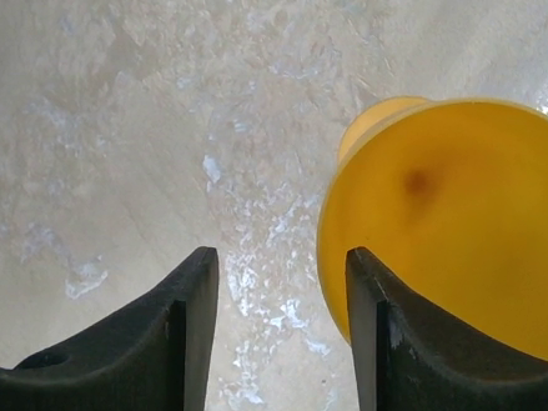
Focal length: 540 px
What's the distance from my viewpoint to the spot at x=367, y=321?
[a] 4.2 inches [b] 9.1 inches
a
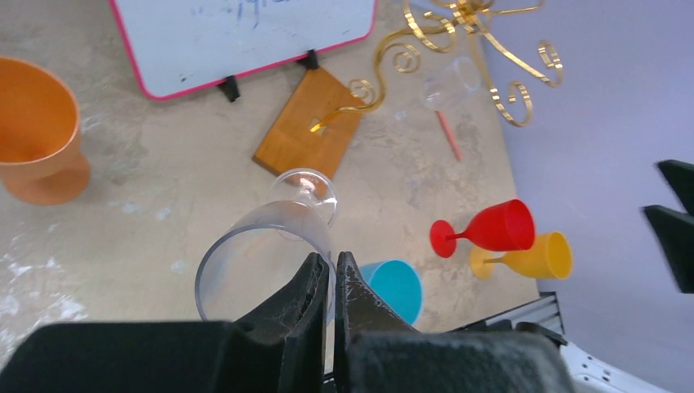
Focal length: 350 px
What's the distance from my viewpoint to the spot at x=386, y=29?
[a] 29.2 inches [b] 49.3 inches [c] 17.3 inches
a
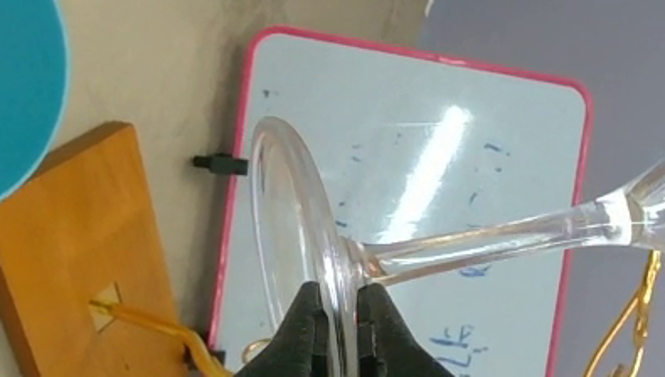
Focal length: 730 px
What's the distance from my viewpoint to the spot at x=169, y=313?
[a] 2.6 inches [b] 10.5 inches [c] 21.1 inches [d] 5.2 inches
c
